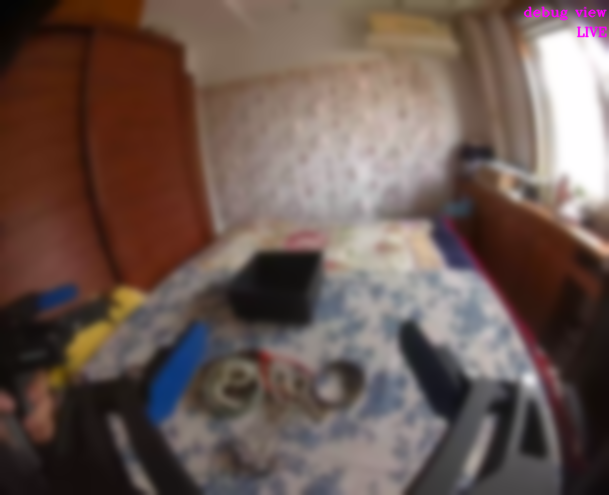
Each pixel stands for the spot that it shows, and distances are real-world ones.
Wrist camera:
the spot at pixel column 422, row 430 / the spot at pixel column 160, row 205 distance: 133 centimetres
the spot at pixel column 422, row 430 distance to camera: 16 centimetres
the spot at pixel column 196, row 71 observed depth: 174 centimetres
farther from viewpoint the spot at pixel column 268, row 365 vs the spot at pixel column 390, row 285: the spot at pixel column 390, row 285
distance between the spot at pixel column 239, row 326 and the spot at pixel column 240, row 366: 11 centimetres
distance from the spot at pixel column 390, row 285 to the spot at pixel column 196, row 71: 278 centimetres
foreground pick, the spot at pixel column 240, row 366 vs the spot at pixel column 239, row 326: the spot at pixel column 240, row 366
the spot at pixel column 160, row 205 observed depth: 105 centimetres
